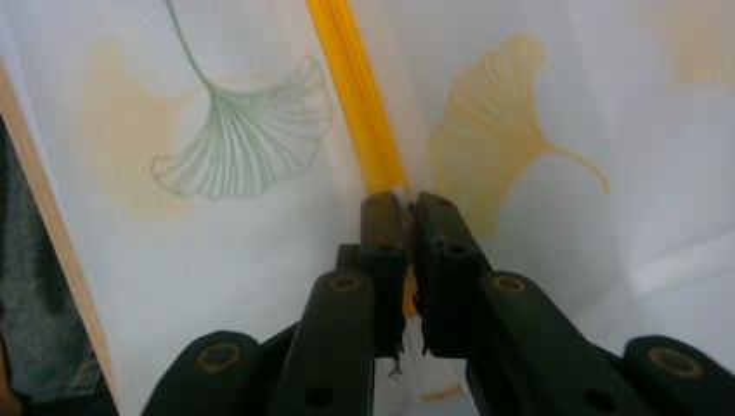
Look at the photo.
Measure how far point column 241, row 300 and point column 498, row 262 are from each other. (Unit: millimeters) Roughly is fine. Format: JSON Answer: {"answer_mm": 89}
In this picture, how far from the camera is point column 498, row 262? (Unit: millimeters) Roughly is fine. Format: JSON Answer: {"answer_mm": 131}
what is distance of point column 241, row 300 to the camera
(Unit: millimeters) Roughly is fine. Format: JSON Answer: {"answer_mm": 128}
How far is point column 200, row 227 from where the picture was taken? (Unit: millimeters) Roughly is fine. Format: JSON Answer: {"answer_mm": 130}
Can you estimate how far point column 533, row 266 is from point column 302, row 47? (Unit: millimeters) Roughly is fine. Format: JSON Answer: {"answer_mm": 115}
